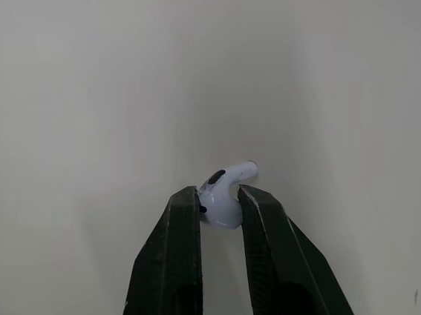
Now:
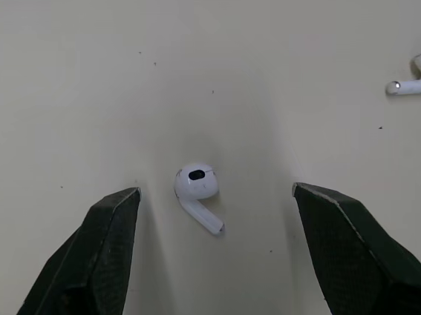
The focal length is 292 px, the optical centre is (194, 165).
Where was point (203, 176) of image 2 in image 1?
moved
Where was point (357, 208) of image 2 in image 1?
on the gripper
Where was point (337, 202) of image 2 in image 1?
on the gripper
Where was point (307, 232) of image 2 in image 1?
on the gripper
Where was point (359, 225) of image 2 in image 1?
on the gripper
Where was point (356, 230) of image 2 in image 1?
on the gripper
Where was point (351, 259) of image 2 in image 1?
on the gripper
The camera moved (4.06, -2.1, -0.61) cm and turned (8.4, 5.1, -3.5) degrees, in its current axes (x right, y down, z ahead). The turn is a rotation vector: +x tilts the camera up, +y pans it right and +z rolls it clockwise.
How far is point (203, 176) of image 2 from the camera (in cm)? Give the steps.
In image 1: it moved, so can't triangulate
Estimated depth ≈ 11.0 cm
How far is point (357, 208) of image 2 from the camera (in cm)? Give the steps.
In image 1: it moves with the camera, so can't triangulate
Estimated depth ≈ 7.3 cm
